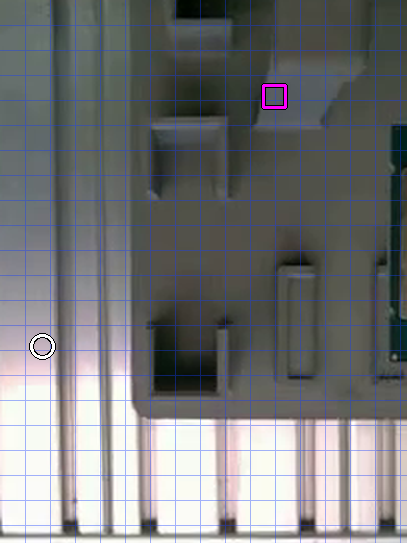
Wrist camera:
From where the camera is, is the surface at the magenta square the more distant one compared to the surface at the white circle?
no

